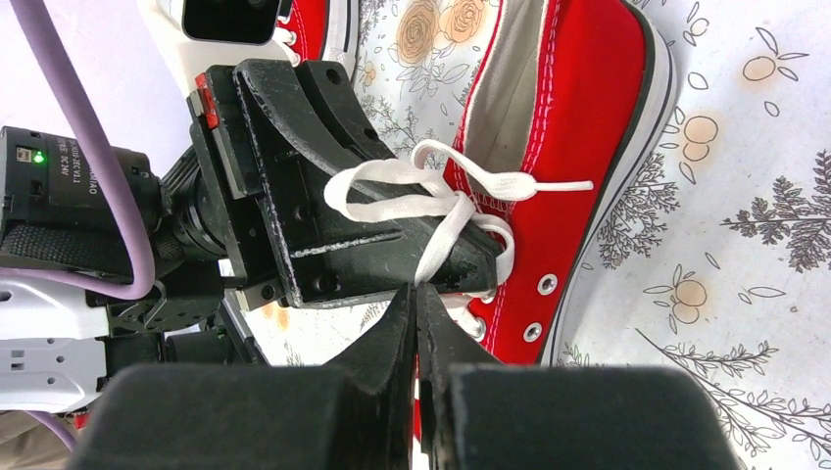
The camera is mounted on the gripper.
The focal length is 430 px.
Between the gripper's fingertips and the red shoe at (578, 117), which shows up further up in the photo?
the red shoe at (578, 117)
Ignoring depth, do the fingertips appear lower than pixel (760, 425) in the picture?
no
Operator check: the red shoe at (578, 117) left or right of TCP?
right
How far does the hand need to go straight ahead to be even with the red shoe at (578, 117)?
36 millimetres
